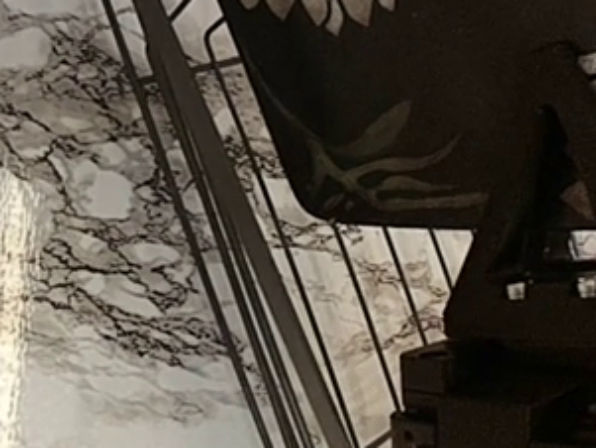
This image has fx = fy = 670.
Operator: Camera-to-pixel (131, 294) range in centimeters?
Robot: 27.2 centimeters
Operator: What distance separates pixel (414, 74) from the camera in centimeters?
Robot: 20.7 centimeters
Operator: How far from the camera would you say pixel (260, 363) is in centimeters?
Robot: 28.6 centimeters
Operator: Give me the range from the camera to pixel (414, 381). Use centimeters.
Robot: 17.1 centimeters
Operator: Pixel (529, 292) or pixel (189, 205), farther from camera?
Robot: pixel (189, 205)
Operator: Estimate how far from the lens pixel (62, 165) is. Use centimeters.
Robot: 26.1 centimeters
